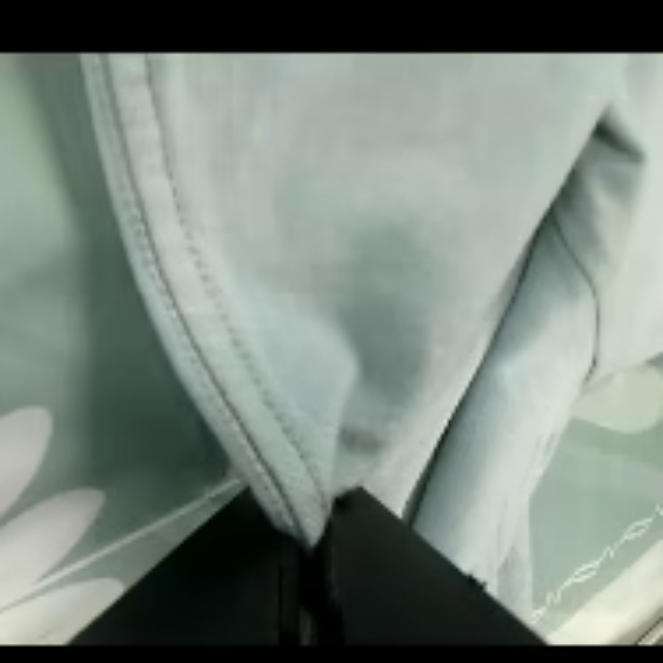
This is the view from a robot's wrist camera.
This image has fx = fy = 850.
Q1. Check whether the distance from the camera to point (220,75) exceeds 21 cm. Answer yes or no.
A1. No.

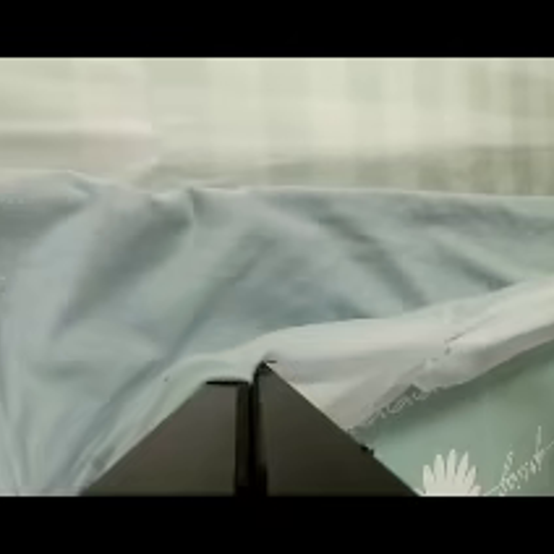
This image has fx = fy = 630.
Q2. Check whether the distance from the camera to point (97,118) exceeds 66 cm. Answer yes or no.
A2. No.

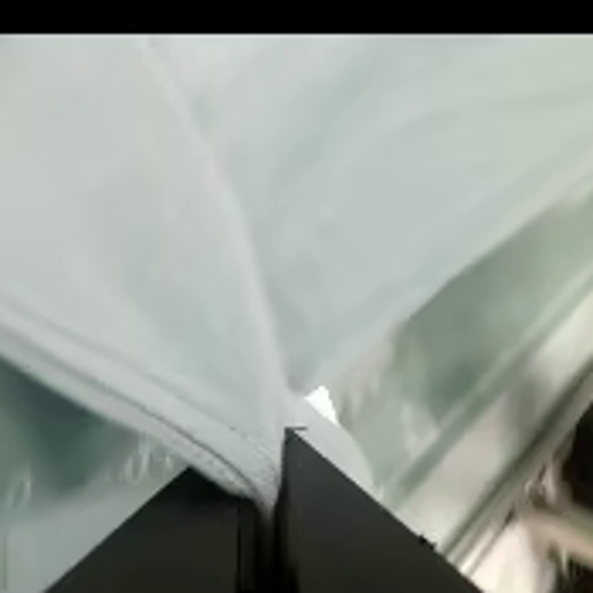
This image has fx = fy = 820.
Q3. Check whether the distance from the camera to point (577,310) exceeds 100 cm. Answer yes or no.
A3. No.

